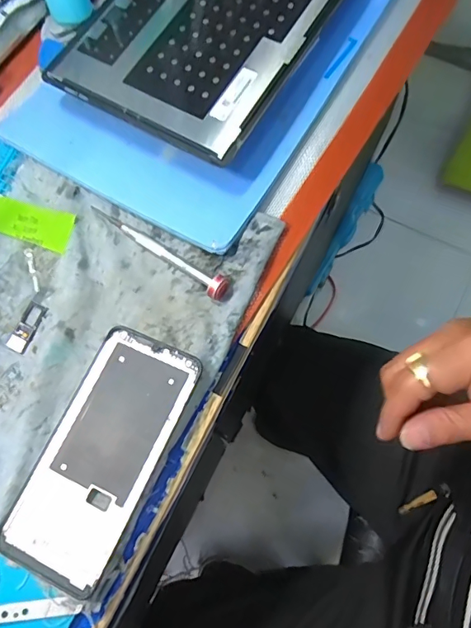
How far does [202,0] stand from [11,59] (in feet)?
0.576

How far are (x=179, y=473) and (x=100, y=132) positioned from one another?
0.269 metres

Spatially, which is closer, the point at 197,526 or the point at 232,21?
the point at 232,21

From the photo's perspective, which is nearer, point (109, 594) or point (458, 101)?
point (109, 594)

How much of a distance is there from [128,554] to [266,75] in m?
0.349

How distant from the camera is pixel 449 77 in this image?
1440 mm

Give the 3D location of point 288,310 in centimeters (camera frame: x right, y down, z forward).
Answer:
(7.6, -0.2, 67.2)

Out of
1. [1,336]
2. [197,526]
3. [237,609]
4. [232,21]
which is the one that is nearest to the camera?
[1,336]

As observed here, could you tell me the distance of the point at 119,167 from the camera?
14.26 inches

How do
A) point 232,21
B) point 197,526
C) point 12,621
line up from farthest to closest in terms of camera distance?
1. point 197,526
2. point 232,21
3. point 12,621

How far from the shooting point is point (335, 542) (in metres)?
0.988

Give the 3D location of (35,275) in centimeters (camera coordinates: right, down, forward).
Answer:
(-15.0, -2.8, 34.7)

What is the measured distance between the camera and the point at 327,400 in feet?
1.981

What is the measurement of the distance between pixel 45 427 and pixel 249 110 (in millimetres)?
264

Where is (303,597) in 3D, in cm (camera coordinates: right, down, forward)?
(7.5, 31.6, 49.5)

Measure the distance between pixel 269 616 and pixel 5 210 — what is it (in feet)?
1.579

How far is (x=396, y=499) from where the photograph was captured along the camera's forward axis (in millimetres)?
510

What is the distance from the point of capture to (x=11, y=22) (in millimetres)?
408

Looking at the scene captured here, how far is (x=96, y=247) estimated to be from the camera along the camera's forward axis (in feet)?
1.142

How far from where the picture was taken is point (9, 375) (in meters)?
0.324

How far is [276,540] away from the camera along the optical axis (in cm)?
100.8

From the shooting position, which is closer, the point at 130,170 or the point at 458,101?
the point at 130,170

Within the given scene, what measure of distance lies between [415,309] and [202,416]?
1140mm
